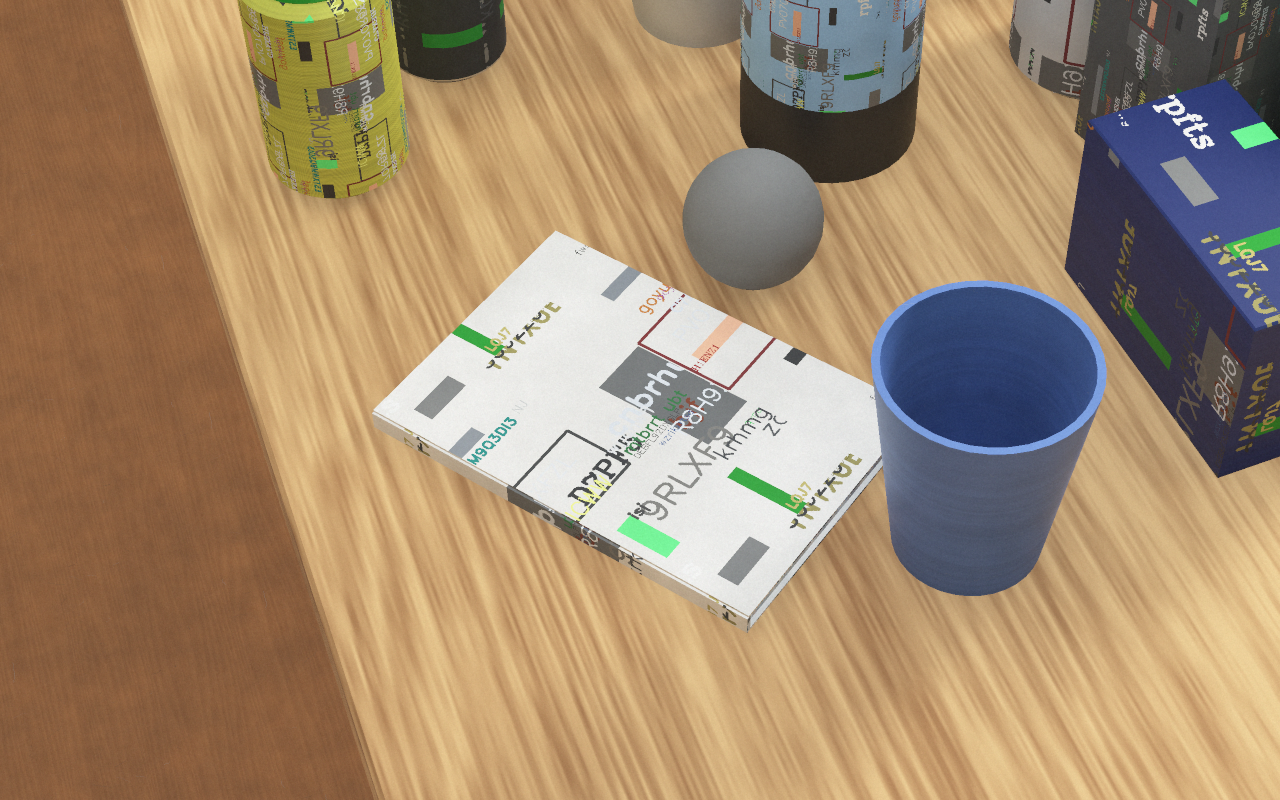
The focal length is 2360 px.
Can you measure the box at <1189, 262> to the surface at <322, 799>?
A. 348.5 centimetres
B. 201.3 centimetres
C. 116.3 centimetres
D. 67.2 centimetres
C.
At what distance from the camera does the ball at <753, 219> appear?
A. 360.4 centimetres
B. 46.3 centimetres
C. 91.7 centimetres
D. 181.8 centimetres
C.
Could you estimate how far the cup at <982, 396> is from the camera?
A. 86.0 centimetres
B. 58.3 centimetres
A.
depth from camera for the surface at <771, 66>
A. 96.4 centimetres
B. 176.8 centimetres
A.
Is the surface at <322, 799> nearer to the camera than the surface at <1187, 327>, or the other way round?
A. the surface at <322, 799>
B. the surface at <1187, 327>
B.
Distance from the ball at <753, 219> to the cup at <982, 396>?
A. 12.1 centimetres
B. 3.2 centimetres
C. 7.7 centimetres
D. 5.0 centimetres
A.
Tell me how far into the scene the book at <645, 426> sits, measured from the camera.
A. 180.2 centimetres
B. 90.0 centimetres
B.
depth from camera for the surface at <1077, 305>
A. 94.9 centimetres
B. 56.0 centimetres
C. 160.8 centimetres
A.
